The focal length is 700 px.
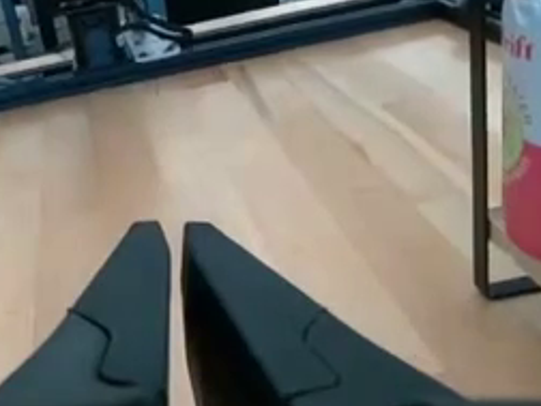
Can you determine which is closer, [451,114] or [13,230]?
[13,230]

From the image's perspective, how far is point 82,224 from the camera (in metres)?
0.47

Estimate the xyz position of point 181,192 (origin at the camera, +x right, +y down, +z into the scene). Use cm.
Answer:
(-6.4, -0.8, 49.6)

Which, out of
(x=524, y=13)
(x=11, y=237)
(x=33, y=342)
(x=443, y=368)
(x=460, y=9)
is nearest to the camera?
(x=524, y=13)

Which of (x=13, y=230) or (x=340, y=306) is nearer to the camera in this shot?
(x=340, y=306)

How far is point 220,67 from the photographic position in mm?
738

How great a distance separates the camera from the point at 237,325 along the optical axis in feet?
0.25

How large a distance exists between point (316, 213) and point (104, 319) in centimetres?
38.9

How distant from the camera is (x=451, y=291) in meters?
0.38

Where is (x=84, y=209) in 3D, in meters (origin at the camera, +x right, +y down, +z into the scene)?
(-0.133, 0.005, 0.486)

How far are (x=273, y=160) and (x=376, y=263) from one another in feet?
0.49

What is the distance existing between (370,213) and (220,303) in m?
0.37

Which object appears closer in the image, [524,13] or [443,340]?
[524,13]

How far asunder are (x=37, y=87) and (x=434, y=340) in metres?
0.51

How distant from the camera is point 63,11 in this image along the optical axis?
0.68 m

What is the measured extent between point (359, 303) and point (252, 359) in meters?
0.31

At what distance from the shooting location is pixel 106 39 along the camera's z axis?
0.71 metres

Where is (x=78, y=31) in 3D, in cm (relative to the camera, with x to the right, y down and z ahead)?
(-20.0, -18.0, 69.7)

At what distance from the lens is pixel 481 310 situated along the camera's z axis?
36.7 centimetres

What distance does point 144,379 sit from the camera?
62 millimetres

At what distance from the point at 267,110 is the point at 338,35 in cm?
21.1

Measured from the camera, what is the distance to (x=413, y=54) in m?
0.70

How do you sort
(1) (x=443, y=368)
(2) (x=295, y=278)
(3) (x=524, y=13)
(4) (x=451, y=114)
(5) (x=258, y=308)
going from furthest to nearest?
1. (4) (x=451, y=114)
2. (2) (x=295, y=278)
3. (1) (x=443, y=368)
4. (3) (x=524, y=13)
5. (5) (x=258, y=308)
